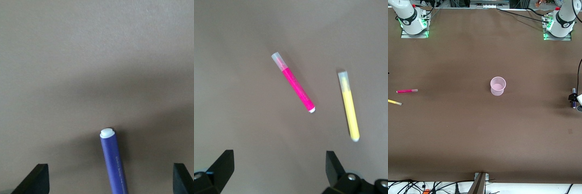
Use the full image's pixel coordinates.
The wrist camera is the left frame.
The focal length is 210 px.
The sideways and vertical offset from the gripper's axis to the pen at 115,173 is 0.002 m to the right and 0.026 m down.
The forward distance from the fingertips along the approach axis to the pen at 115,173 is 0.044 m.
